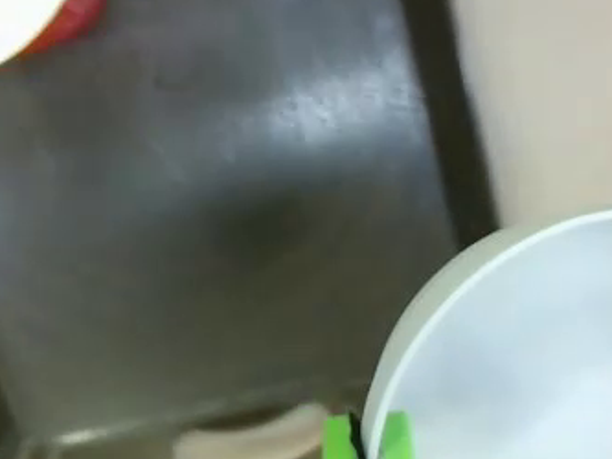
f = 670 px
From the viewpoint of this photo, pixel [443, 54] is 11.5 inches away.
From the viewpoint of this photo, pixel [201, 445] is 13.1 inches away.
From the viewpoint of this photo, pixel [158, 338] is 12.8 inches away.
From the viewpoint of this photo, pixel [506, 349] is 5.9 inches away.
